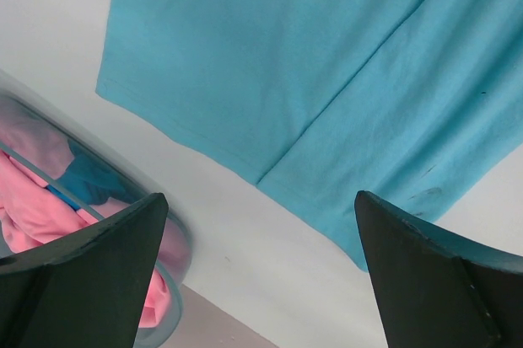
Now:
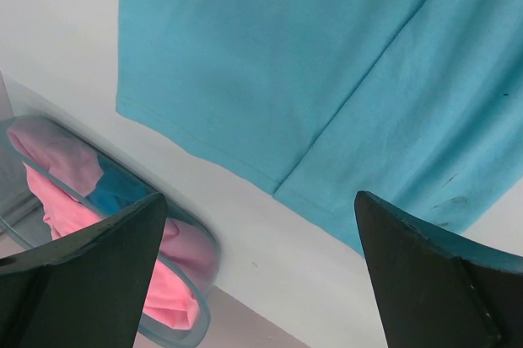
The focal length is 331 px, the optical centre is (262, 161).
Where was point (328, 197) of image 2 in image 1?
[311, 188]
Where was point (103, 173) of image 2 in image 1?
[74, 158]
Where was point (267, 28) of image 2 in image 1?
[270, 17]
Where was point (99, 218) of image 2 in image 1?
[67, 206]
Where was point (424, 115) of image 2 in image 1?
[411, 109]
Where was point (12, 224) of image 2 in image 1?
out of view
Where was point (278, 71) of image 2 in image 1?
[276, 60]
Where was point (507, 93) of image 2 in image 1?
[484, 92]
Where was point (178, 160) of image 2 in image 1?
[158, 148]
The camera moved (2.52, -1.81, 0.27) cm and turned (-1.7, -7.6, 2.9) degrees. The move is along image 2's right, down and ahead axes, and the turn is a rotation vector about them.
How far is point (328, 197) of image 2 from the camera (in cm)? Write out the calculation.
Same point in image 1: (311, 188)
Lens distortion: small
Corrected for the turn = (311, 188) rotated by (1.7, 7.6, -2.9) degrees = (358, 175)
Shift in x = 358 - 328 = 30 px
Pixels from centre = 358 - 262 = 96 px
Depth = (focal length · move right - pixels from centre · move ahead) / shift = (331 · 2.52 - 96 · 0.27) / 30 = (834.12 - 25.92) / 30 = 808.2 / 30 = 26.9 cm
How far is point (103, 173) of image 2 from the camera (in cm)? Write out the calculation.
Same point in image 1: (74, 158)
Lens distortion: small
Corrected for the turn = (74, 158) rotated by (1.7, 7.6, -2.9) degrees = (128, 157)
Shift in x = 128 - 103 = 25 px
Pixels from centre = 128 - 262 = -134 px
Depth = (focal length · move right - pixels from centre · move ahead) / shift = (331 · 2.52 - (-134) · 0.27) / 25 = (834.12 - (-36.18)) / 25 = 870.3 / 25 = 34.8 cm
